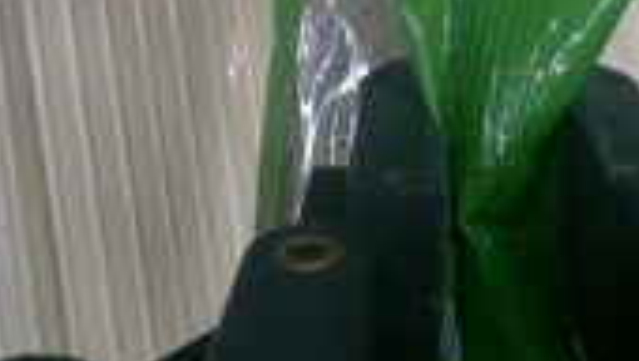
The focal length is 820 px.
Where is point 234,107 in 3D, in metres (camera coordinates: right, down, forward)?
(-0.026, -0.024, 0.263)

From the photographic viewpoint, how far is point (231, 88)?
26.2 cm

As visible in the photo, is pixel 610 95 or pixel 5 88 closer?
pixel 610 95

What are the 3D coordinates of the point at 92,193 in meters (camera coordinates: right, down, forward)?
(-0.067, 0.003, 0.257)

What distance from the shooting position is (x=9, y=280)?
255 millimetres

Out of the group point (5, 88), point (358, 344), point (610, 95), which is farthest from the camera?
point (5, 88)

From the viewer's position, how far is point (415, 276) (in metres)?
0.074

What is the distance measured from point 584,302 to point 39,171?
205 millimetres

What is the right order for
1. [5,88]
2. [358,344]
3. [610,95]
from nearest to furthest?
[358,344], [610,95], [5,88]

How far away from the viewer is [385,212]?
0.239 ft

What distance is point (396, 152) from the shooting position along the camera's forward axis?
0.078 metres

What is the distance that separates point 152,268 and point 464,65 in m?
0.196

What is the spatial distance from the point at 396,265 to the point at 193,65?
197mm

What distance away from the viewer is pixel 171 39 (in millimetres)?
258

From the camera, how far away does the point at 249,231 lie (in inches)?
10.49

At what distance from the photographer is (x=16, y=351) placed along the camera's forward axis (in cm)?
25.6

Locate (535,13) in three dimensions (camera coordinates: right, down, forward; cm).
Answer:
(2.1, -1.6, 7.6)

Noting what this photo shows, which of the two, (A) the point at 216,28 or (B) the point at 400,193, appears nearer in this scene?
(B) the point at 400,193

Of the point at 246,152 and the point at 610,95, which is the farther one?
the point at 246,152

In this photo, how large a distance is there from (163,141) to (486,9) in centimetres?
19.4

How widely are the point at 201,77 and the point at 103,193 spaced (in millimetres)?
45

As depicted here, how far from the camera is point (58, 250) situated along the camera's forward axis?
25.6 cm
